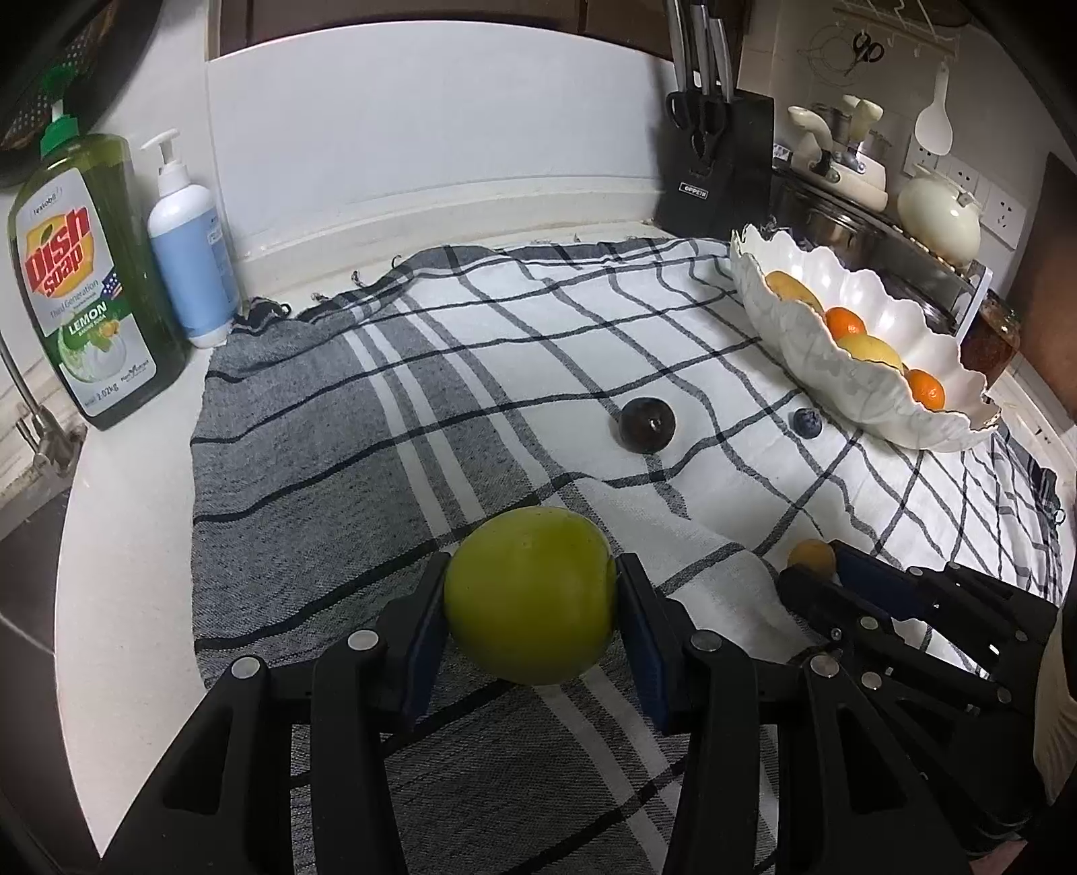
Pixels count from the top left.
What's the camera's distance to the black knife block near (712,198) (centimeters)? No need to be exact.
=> 40 centimeters
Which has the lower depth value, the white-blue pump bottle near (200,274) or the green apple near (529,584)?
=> the green apple
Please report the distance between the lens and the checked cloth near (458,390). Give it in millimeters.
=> 227 millimeters
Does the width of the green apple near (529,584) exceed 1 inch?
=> yep
